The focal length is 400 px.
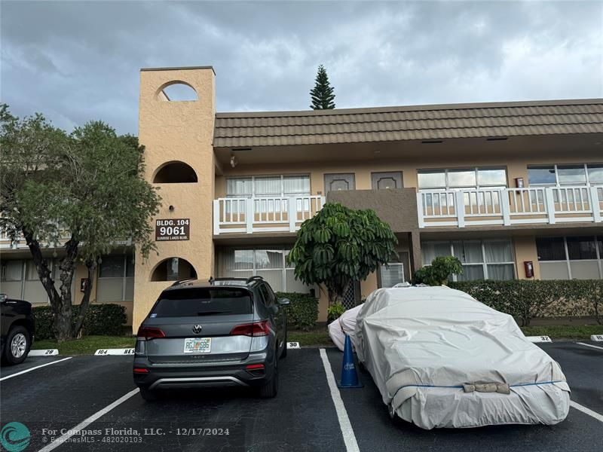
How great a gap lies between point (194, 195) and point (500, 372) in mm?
10694

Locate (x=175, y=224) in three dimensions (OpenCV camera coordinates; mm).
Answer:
(-4036, -60, 12648)

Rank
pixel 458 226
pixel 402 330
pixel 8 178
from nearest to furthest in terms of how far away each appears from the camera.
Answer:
pixel 402 330, pixel 8 178, pixel 458 226

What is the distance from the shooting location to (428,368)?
3961 millimetres

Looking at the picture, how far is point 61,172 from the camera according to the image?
10539 millimetres

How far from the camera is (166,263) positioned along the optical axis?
1398 centimetres

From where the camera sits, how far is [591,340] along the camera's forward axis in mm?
9438

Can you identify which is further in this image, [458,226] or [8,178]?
[458,226]

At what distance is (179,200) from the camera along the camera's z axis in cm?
1280

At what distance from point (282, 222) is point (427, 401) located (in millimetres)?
9404

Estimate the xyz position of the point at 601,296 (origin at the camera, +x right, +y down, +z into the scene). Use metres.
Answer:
(8.62, 2.03, 11.38)

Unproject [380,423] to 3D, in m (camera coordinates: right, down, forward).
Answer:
(0.89, 2.22, 4.45)

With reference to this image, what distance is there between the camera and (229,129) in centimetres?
1320

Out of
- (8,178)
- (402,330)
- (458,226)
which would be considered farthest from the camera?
(458,226)

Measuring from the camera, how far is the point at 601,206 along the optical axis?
12.8m

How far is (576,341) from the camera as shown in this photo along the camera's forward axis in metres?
9.30

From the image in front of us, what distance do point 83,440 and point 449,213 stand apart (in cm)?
1141

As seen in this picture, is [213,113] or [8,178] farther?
[213,113]

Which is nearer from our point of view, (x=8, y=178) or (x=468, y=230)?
(x=8, y=178)

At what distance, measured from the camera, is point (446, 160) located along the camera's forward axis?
47.9 feet

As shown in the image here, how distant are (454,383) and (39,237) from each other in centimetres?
969

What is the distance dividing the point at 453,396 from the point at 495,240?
11.7m

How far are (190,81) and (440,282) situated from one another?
33.7ft
